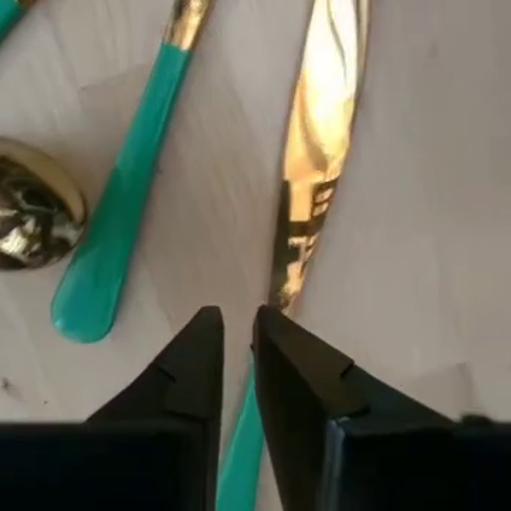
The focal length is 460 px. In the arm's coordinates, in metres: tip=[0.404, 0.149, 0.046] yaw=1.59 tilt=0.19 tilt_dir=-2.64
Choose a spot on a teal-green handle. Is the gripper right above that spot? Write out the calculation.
Teal-green handle: pixel (125, 199)
Going straight down, the gripper lands at: (237, 278)
Offset right in the picture ≈ -0.036 m
Offset up in the picture ≈ 0.028 m
Picture right, in the arm's axes = (cos(yaw), sin(yaw)) = (cos(1.59), sin(1.59)) = (-0.019, 1.000)
Picture up, in the arm's axes = (-sin(yaw), cos(yaw)) = (-1.000, -0.019)
Move = offset right × picture right + offset up × picture up = -0.036 × (-0.019, 1.000) + 0.028 × (-1.000, -0.019) = (-0.027, -0.037) m
Goal = tip + move = (0.404, 0.149) + (-0.027, -0.037) = (0.377, 0.112) m
Distance to move = √((-0.027)² + (-0.037)²) = 0.046 m
Lined up (within 0.02 m)? 0.046 ≥ 0.02, so no
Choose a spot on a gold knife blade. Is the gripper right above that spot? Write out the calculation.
Gold knife blade: pixel (314, 135)
Going straight down, the gripper lands at: (237, 278)
Offset right in the picture ≈ 0.024 m
Offset up in the picture ≈ 0.048 m
Picture right, in the arm's axes = (cos(yaw), sin(yaw)) = (cos(1.59), sin(1.59)) = (-0.019, 1.000)
Picture up, in the arm's axes = (-sin(yaw), cos(yaw)) = (-1.000, -0.019)
Move = offset right × picture right + offset up × picture up = 0.024 × (-0.019, 1.000) + 0.048 × (-1.000, -0.019) = (-0.048, 0.023) m
Goal = tip + move = (0.404, 0.149) + (-0.048, 0.023) = (0.356, 0.172) m
Distance to move = √((-0.048)² + 0.023²) = 0.053 m
Lined up (within 0.02 m)? 0.053 ≥ 0.02, so no
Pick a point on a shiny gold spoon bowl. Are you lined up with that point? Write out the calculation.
Shiny gold spoon bowl: pixel (4, 199)
Going straight down, the gripper lands at: (237, 278)
Offset right in the picture ≈ -0.067 m
Offset up in the picture ≈ 0.029 m
Picture right, in the arm's axes = (cos(yaw), sin(yaw)) = (cos(1.59), sin(1.59)) = (-0.019, 1.000)
Picture up, in the arm's axes = (-sin(yaw), cos(yaw)) = (-1.000, -0.019)
Move = offset right × picture right + offset up × picture up = -0.067 × (-0.019, 1.000) + 0.029 × (-1.000, -0.019) = (-0.028, -0.068) m
Goal = tip + move = (0.404, 0.149) + (-0.028, -0.068) = (0.376, 0.081) m
Distance to move = √((-0.028)² + (-0.068)²) = 0.074 m
Lined up (within 0.02 m)? 0.074 ≥ 0.02, so no
